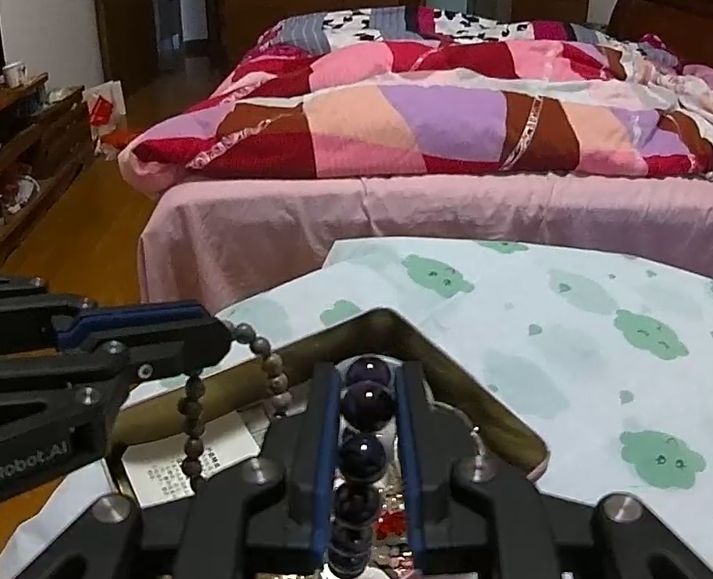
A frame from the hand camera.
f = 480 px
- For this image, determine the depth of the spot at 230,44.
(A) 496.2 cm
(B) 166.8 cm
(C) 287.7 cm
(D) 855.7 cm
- C
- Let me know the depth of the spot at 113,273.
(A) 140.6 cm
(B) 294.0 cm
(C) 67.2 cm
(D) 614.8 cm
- A
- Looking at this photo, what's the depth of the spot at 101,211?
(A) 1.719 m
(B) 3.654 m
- A
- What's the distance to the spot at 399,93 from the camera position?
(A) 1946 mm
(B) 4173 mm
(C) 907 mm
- C
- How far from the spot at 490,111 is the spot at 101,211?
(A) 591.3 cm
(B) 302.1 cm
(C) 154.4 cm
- C
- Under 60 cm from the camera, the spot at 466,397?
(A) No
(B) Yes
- B
